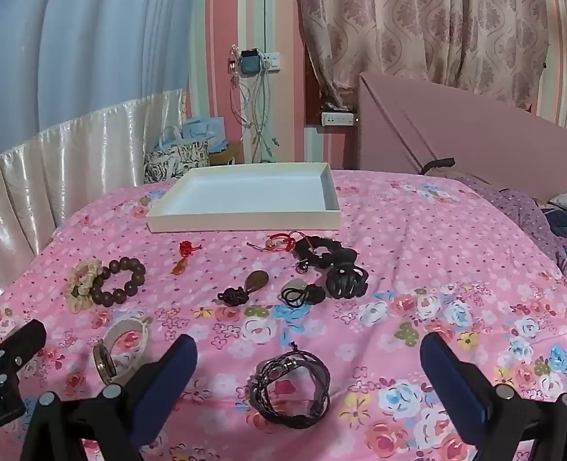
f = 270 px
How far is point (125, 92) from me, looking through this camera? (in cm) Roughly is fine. Approximately 62 cm.
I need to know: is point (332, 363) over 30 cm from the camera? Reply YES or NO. NO
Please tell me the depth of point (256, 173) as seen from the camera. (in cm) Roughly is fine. Estimated at 63 cm.
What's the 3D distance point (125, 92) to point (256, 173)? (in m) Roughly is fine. 0.49 m or so.
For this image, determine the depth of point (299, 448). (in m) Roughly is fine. The camera is 0.16 m from point (299, 448).
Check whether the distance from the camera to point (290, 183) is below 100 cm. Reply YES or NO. YES
